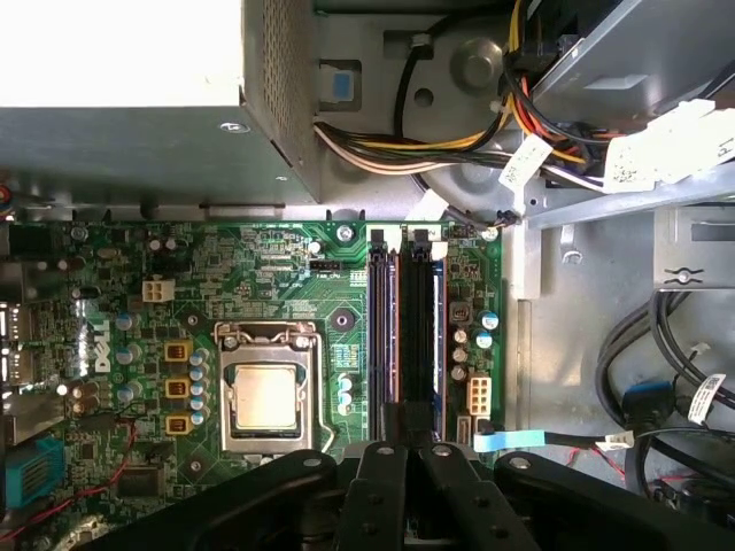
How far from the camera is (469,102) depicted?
235 mm

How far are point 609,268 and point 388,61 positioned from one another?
16.1 centimetres

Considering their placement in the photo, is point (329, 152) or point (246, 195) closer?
point (246, 195)

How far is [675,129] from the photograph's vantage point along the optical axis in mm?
113

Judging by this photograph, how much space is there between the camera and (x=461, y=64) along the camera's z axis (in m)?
0.23

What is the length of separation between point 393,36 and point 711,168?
173mm

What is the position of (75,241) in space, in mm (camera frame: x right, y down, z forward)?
(-146, -19, 224)

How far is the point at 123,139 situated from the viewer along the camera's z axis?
0.349 ft

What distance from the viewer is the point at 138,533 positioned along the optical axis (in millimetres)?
78

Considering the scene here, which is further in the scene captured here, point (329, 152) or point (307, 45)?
point (329, 152)

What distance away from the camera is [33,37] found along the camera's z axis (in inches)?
3.24

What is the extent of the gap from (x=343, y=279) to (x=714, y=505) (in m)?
0.21

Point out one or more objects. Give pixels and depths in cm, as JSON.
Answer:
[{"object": "processor", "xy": [267, 396], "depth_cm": 22.4}, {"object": "green motherboard", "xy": [288, 258], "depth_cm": 22.6}]

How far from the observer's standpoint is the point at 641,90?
176 millimetres

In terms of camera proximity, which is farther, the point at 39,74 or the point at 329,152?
the point at 329,152

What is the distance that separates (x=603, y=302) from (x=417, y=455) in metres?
0.17

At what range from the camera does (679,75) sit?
0.532 feet

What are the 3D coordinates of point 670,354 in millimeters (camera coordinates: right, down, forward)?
(146, 36, 218)
